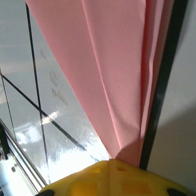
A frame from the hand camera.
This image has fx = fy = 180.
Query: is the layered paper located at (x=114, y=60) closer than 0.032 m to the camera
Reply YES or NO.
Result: NO.
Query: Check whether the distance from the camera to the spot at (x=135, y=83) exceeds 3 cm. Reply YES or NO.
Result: YES.
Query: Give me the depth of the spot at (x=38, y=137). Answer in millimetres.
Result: The camera is 178 mm from the spot at (x=38, y=137).
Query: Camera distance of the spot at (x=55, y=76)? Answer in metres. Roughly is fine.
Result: About 0.11 m.
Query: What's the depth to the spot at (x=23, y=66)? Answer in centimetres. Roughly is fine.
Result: The camera is 15 cm from the spot at (x=23, y=66).
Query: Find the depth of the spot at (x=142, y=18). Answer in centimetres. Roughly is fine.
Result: Its depth is about 6 cm.
